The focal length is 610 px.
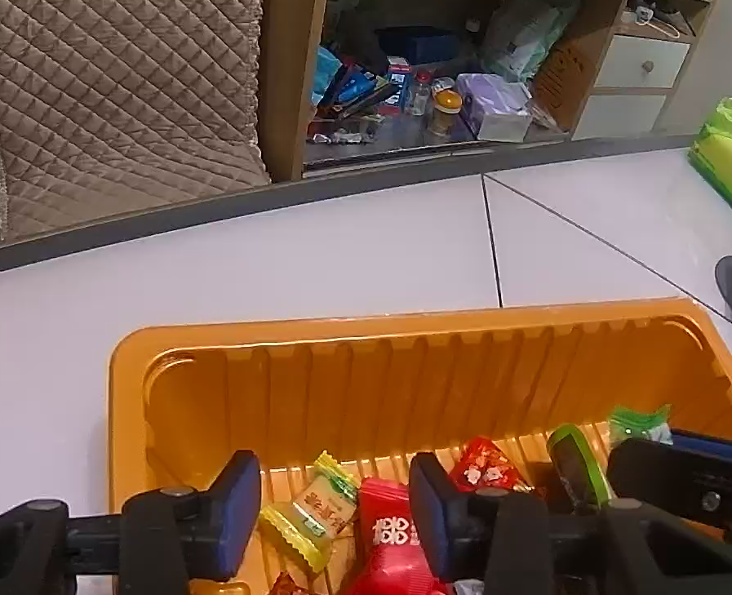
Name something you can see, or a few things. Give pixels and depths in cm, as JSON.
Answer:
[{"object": "orange plastic tray", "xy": [419, 364], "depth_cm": 24.2}, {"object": "yellow candy", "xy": [315, 511], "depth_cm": 22.9}, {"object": "red snack packet", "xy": [395, 564], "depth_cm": 20.4}]

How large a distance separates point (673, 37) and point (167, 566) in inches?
52.57

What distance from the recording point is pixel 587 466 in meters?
0.237

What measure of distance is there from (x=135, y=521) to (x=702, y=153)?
59.1cm

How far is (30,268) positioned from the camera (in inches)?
11.93

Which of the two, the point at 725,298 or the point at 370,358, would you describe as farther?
the point at 725,298

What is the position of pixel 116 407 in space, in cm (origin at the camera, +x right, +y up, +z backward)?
(-8.3, -3.6, -18.9)

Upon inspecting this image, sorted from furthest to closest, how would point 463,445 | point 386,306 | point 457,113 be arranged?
point 457,113 → point 386,306 → point 463,445

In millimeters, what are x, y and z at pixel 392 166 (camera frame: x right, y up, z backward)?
(19, 92, -421)

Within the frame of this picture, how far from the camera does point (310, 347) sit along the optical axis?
0.223 metres

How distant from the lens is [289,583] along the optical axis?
21.0 centimetres

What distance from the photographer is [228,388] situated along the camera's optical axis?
0.729 ft

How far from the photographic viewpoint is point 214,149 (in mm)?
949

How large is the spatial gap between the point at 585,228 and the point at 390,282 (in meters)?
0.168

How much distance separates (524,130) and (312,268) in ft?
2.697

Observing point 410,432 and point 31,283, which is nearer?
point 410,432

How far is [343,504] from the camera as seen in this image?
0.236 metres

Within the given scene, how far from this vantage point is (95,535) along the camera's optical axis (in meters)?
0.087
